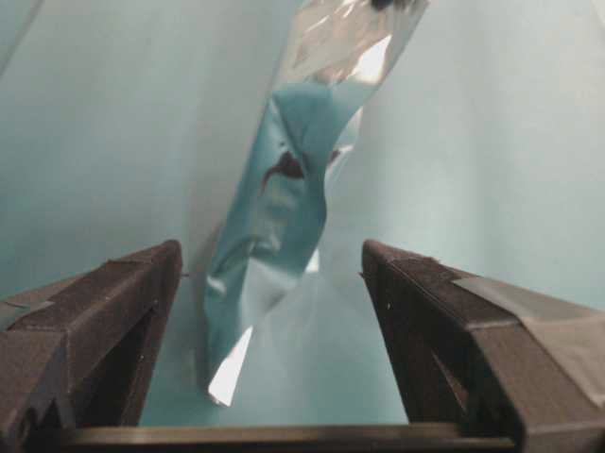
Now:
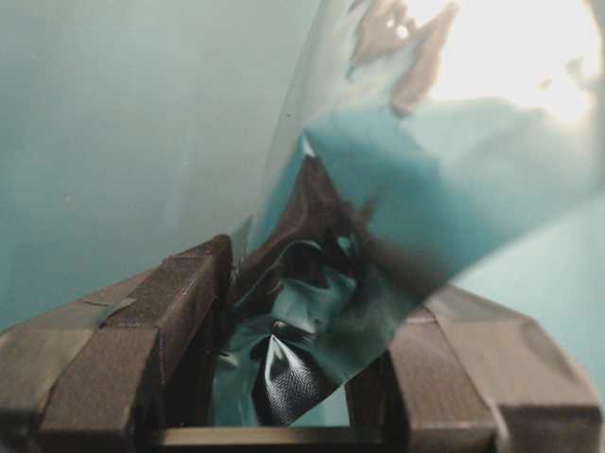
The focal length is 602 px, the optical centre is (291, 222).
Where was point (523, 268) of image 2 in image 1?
[443, 236]
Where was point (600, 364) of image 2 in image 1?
hidden
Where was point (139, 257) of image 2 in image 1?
[151, 231]
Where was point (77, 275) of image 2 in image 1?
[104, 244]
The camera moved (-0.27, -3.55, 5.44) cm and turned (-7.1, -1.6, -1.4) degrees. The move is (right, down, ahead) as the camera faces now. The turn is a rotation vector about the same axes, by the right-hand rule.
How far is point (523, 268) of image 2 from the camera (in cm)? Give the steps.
In image 1: (443, 236)
Lens distortion: small
With the camera's turn undone = (443, 236) rotated by (7.1, 1.6, 1.4) degrees = (462, 165)
Disparity in y = 165 - 268 = -103 px
Pixels from centre = 165 - 222 = -57 px
Depth = (focal length · move down - pixels from centre · move ahead) / disparity = (602 · (-3.55) - (-57) · 5.44) / (-103) = (-2137.1 - (-310.08)) / (-103) = -1827.02 / (-103) = 17.7 cm
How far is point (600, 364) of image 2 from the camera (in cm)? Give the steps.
In image 1: hidden, so can't triangulate
Depth by eye ≈ 16.7 cm
